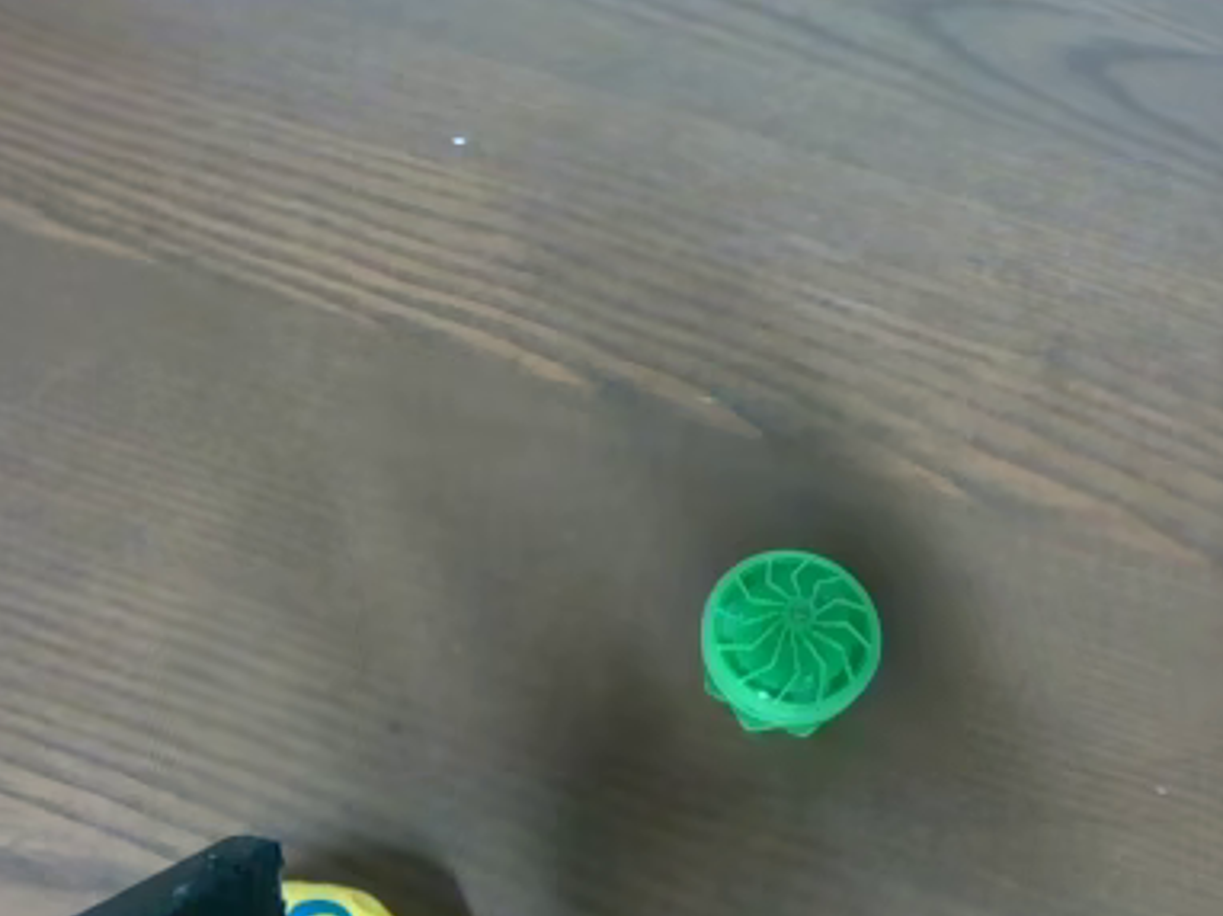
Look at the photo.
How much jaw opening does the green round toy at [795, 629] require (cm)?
5.0 centimetres

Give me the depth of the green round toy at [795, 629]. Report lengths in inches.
11.7 inches

